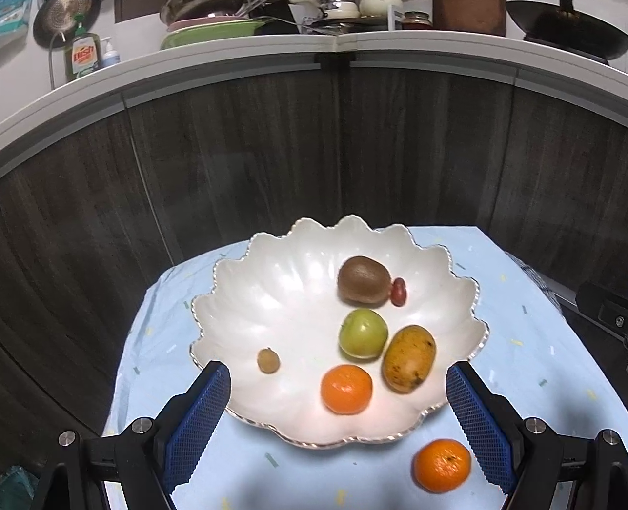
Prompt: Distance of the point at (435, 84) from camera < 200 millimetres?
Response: no

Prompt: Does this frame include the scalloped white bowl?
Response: yes

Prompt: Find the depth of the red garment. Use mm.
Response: no red garment in this image

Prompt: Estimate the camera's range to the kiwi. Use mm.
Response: 319 millimetres

